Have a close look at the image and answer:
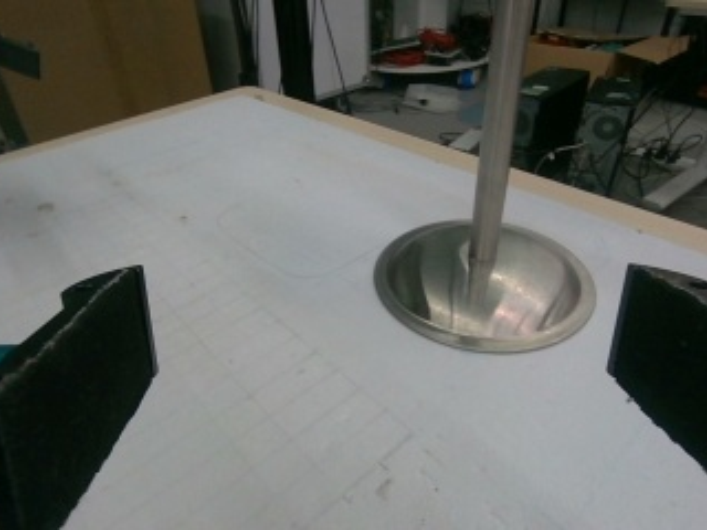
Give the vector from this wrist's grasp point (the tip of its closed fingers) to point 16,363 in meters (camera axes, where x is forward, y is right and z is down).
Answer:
(-0.057, -0.044, 0.006)

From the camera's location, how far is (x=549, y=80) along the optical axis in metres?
1.721

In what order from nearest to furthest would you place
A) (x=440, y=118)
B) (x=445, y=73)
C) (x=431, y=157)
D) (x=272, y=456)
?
(x=272, y=456), (x=431, y=157), (x=440, y=118), (x=445, y=73)

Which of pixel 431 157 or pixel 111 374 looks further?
pixel 431 157

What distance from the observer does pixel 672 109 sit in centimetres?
243.9

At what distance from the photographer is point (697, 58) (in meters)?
2.383

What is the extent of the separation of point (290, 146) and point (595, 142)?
140.3cm

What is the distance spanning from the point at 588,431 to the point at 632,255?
0.172 metres

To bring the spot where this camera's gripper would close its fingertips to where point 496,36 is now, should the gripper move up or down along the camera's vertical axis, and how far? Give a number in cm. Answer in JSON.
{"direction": "up", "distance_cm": 12.6}

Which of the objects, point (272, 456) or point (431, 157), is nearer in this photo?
point (272, 456)

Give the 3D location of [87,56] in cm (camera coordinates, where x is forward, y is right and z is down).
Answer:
(166.8, -95.7, -75.1)

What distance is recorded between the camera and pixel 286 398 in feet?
0.861

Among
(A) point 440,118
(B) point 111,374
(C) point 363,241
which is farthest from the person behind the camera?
(A) point 440,118

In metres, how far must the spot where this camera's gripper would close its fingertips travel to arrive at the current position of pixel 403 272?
0.233

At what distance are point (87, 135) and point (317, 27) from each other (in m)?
1.968

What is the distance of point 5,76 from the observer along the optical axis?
5.166ft

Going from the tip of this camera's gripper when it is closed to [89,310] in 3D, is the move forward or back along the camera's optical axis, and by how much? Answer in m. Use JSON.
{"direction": "back", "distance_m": 0.043}

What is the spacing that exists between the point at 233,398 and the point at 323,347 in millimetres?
62

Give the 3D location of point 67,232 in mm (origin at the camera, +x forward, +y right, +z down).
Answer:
(422, -260, -29)

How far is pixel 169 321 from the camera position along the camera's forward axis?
0.317 metres

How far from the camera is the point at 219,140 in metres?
0.590

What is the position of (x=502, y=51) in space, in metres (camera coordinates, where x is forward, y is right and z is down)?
(0.255, 0.078, -0.112)

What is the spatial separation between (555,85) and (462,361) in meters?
1.682

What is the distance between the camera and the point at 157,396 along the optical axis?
0.266 meters

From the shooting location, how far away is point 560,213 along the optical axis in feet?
1.345

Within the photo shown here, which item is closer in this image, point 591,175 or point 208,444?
point 208,444

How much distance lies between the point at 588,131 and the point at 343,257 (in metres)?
1.535
